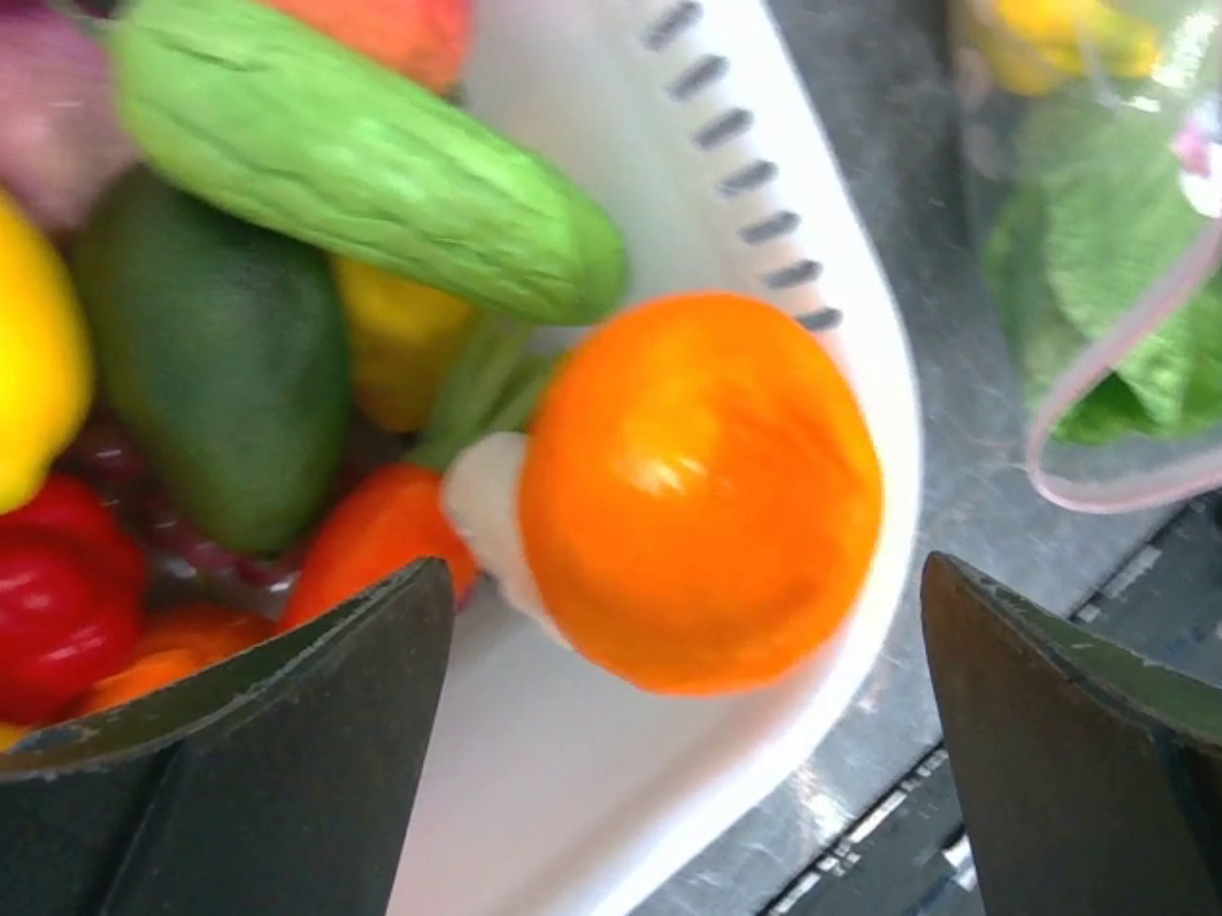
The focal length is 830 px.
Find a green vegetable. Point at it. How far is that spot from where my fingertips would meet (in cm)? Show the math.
Where the fingertips would meet: at (683, 568), depth ≈ 14.9 cm
Green vegetable: at (276, 124), depth ≈ 16.0 cm
Ahead = object depth − fingertip depth = 16.0 − 14.9 = 1.1 cm
Right of the fingertips ≈ -7.9 cm
Down from the fingertips ≈ -8.4 cm
Total distance = √(ahead² + right² + down²) = √(1.1² + (-7.9)² + (-8.4)²) = 11.6 cm
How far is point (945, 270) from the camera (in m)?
0.387
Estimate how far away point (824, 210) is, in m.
0.183
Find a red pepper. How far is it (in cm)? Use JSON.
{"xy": [4, 616], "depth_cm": 18.3}
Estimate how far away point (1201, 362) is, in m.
0.290
